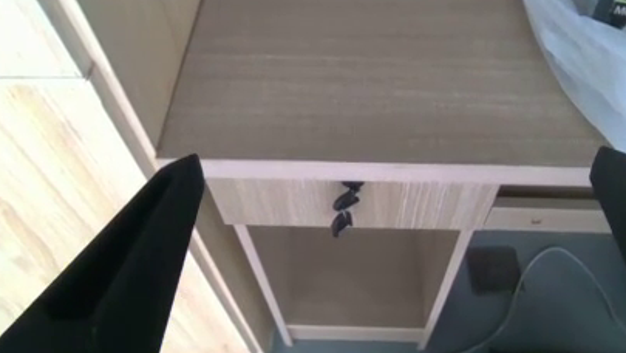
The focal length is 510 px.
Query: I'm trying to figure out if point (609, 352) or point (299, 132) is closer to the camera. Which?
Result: Between point (609, 352) and point (299, 132), the lens is nearest to point (299, 132).
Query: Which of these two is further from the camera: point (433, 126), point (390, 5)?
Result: From the camera's viewpoint, the farther of point (433, 126) and point (390, 5) is point (390, 5).
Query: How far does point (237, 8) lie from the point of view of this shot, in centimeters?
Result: Measured from the camera, point (237, 8) is 56.4cm away.
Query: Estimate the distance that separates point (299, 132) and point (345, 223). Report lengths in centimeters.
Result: A string stretched from point (299, 132) to point (345, 223) would measure 10.2cm.
